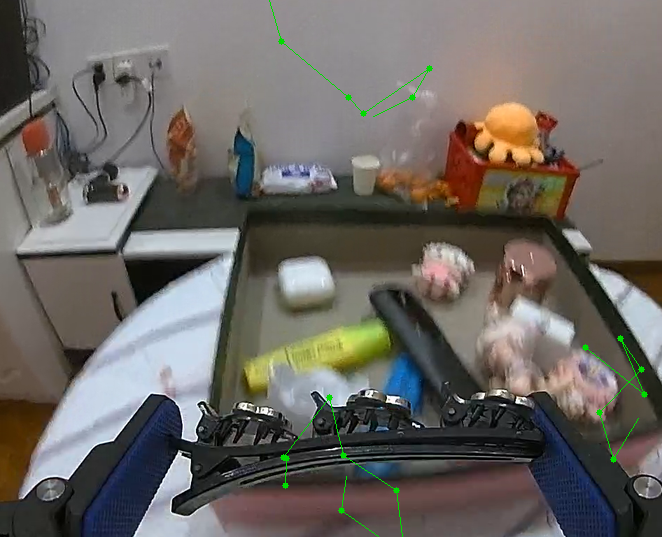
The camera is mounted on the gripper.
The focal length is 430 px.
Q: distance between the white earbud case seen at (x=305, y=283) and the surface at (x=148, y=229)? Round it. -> Approximately 78 cm.
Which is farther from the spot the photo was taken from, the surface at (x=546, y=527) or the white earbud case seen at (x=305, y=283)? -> The white earbud case seen at (x=305, y=283).
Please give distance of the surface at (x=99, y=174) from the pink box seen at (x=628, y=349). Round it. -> Approximately 120 cm.
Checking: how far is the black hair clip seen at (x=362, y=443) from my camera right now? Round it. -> Approximately 9 cm.
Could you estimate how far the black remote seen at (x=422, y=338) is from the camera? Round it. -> Approximately 28 cm.
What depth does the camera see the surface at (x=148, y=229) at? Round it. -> Approximately 98 cm.
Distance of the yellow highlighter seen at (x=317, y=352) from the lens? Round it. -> Approximately 29 cm.
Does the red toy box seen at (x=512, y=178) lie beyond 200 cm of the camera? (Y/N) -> N.
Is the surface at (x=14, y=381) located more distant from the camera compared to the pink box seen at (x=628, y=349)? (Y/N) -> Y.
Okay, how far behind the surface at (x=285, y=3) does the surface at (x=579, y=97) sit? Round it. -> Approximately 16 cm.
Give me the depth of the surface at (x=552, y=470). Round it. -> Approximately 8 cm.
